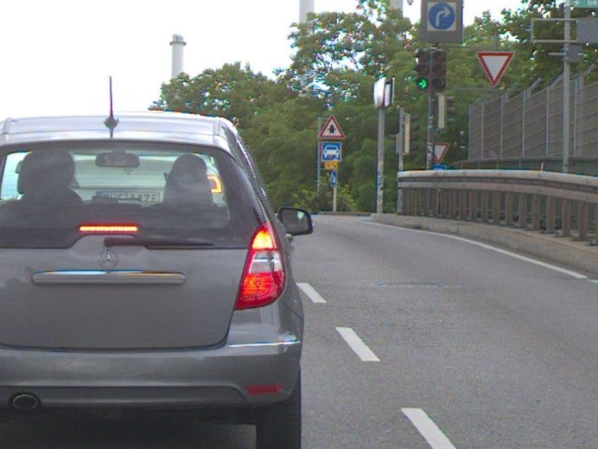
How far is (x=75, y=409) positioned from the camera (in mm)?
12923

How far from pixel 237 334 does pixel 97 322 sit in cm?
62

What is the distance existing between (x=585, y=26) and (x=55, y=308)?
36.5 meters

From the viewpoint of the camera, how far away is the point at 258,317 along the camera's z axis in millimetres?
12795

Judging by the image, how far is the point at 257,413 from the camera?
512 inches

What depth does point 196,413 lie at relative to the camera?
13.0 m

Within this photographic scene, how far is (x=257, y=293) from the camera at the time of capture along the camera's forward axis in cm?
1303

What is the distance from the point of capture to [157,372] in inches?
509

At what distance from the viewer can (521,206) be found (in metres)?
44.1

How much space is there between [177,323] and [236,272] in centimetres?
35

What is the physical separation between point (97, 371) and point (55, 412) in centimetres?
25

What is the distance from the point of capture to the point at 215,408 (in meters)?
13.0

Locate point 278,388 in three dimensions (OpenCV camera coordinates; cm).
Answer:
(-9, 72, 1302)

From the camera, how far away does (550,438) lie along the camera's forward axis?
15214 mm

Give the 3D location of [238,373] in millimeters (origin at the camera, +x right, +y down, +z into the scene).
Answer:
(-268, 646, 12974)

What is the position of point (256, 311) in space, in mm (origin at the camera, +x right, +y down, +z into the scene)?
(-189, 383, 13001)
